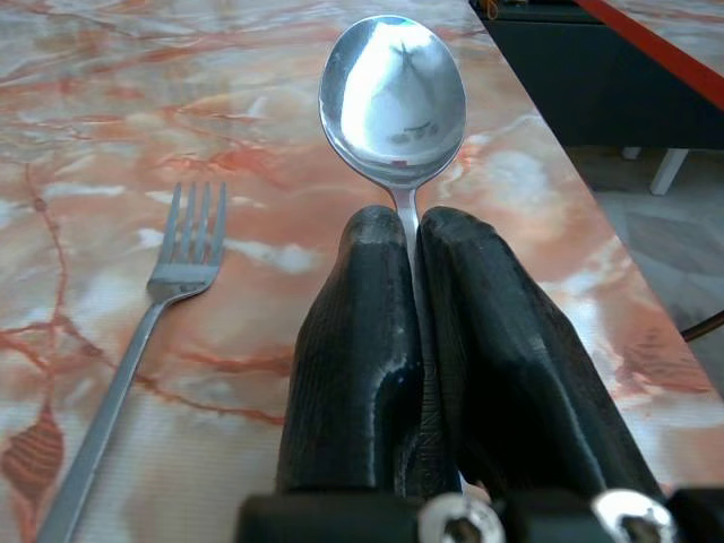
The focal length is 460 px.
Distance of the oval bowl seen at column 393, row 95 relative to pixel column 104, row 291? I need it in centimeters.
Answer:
11.6
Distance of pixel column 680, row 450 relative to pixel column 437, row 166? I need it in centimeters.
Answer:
9.5
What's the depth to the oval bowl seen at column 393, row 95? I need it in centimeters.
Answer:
12.8
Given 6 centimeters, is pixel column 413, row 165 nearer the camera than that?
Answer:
no
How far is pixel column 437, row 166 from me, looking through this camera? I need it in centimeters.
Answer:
12.6
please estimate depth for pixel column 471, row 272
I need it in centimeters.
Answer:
6.9
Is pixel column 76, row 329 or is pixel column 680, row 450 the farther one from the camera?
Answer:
pixel column 76, row 329
